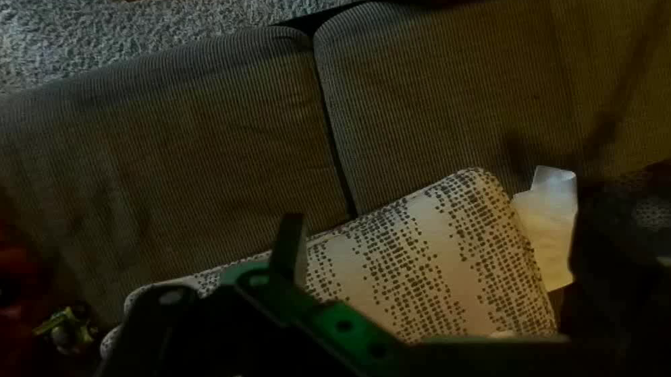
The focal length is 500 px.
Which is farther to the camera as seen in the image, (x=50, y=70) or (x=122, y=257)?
(x=50, y=70)

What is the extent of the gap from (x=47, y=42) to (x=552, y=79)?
107.8 cm

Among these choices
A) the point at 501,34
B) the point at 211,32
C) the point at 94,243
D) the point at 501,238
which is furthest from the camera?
the point at 211,32

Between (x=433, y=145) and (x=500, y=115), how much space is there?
108mm

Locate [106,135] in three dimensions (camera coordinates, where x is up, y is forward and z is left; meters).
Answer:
(0.079, 0.734, 0.335)

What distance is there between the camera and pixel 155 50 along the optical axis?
3.757 ft

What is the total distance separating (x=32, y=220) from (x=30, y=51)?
1.931 feet

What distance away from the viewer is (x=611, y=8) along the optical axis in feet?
2.31

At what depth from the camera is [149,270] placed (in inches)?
30.21

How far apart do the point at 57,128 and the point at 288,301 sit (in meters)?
0.75

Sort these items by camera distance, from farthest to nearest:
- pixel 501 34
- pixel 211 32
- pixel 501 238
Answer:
pixel 211 32 > pixel 501 34 > pixel 501 238

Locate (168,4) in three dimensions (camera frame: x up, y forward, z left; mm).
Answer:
(424, 1135, 383)

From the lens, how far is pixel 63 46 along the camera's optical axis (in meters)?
1.14

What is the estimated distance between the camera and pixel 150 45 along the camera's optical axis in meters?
1.14

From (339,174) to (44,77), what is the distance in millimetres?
812

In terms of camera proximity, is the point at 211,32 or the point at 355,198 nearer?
the point at 355,198

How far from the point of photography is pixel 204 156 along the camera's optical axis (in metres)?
0.74

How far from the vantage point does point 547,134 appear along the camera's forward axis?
73.4 cm

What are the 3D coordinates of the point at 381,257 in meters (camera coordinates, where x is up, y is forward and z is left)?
(-0.085, 0.617, -0.057)

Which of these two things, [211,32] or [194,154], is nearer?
[194,154]

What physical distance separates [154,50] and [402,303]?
2.834ft

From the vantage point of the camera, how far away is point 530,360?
9.2 centimetres

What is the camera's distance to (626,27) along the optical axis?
0.71 m
